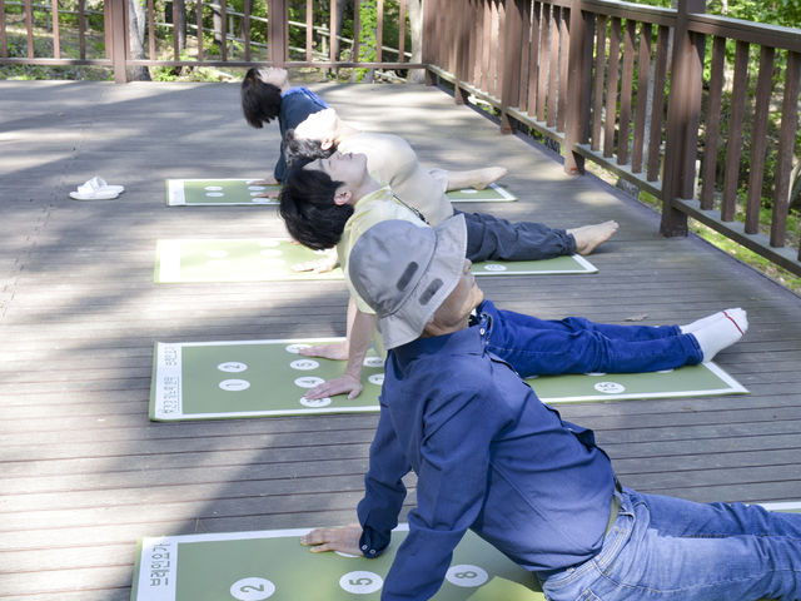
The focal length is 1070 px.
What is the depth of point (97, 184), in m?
5.48
